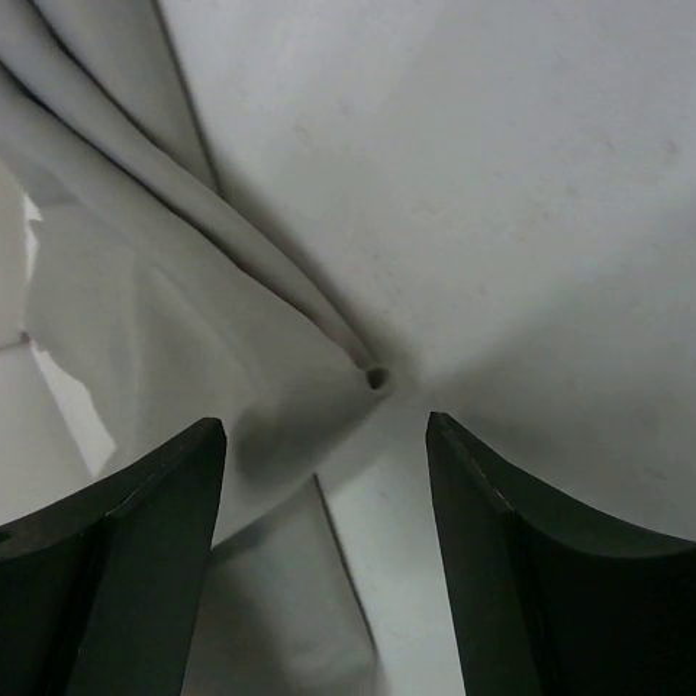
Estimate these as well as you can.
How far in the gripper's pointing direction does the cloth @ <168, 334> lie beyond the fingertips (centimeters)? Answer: The cloth @ <168, 334> is 5.4 cm ahead.
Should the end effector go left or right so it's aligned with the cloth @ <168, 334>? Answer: For the cloth @ <168, 334>, it's left.
